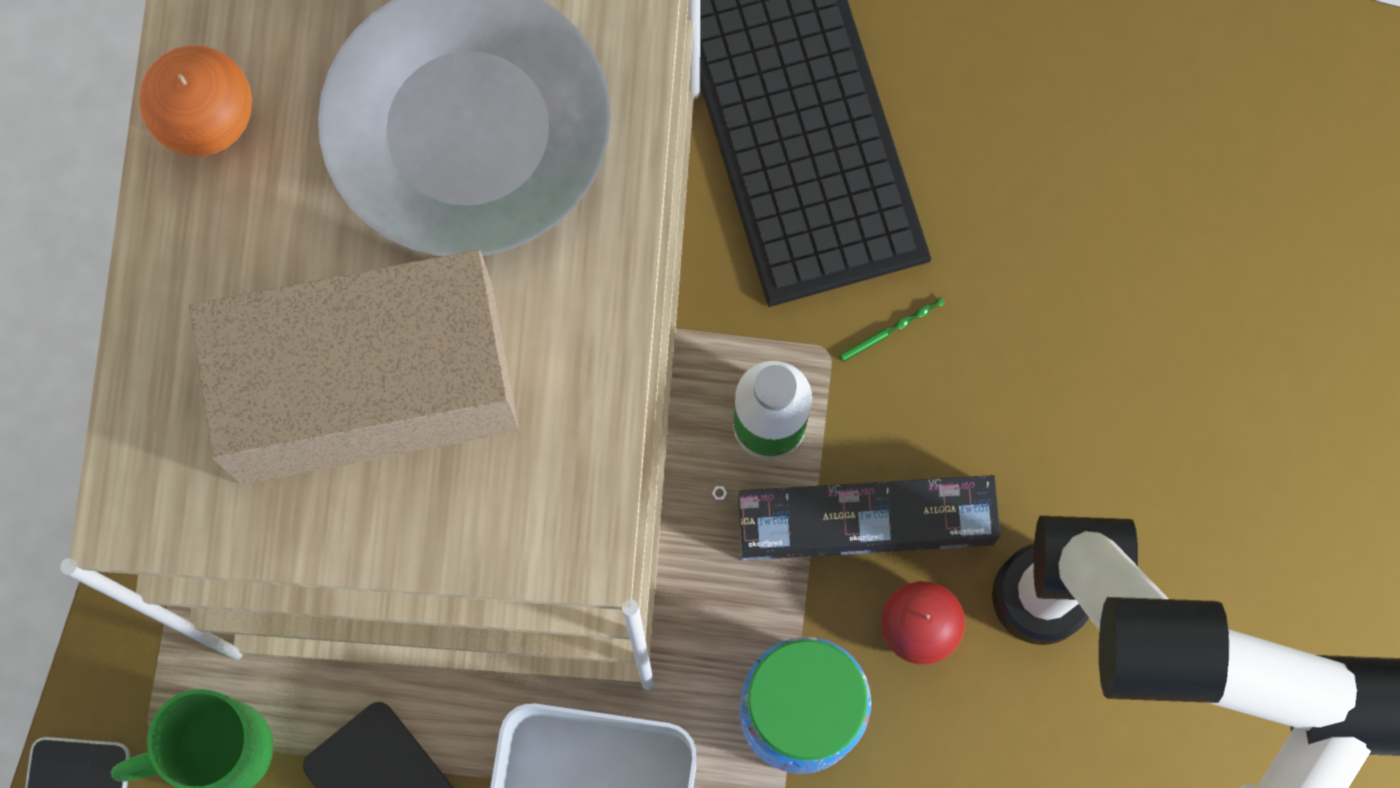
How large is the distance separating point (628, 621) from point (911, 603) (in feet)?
1.38

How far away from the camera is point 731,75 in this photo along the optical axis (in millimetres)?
1726

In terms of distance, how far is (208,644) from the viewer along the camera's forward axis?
5.061ft

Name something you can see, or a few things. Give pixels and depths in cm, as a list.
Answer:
- box [868, 517]: 162.3 cm
- jar [804, 705]: 152.4 cm

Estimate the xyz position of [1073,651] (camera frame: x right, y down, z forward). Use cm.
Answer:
(27.7, 19.1, 164.5)

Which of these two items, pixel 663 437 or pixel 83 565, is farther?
pixel 663 437

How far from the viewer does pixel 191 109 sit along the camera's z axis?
1204 millimetres

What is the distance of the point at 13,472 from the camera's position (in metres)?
2.38

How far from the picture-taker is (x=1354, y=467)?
65.99 inches

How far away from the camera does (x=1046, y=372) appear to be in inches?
66.61

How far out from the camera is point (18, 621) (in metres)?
2.35

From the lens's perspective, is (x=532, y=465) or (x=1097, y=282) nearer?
(x=532, y=465)

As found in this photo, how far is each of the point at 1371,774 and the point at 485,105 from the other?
2.759 feet

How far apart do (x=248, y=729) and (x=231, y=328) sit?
0.48 m

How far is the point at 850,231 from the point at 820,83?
12.2 centimetres

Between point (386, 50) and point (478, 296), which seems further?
point (386, 50)

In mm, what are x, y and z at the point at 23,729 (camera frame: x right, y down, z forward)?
(-708, 351, 2324)

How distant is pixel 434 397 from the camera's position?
1.15m
